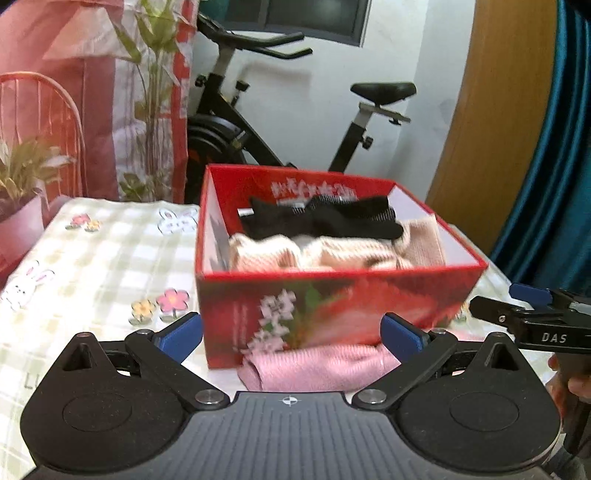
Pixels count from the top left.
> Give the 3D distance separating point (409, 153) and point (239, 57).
About 92.5 cm.
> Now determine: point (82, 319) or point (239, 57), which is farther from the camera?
Point (239, 57), it's more distant.
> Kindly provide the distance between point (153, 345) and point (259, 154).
106.6 cm
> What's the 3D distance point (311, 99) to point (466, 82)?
Around 76.7 cm.
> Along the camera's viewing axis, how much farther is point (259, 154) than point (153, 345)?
97.7 cm more distance.
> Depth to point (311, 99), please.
About 116.0 cm.
